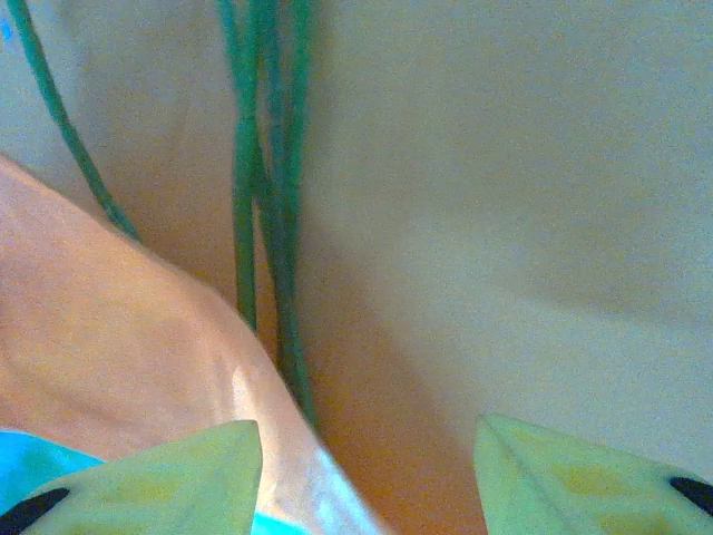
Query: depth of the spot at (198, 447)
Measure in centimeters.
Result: 7.7
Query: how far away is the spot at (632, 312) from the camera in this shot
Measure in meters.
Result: 0.112
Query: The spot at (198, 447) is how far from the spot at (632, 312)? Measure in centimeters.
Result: 10.7
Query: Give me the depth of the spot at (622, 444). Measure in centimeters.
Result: 12.4
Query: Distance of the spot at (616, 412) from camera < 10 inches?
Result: Yep.
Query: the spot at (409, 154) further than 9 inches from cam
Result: Nope.
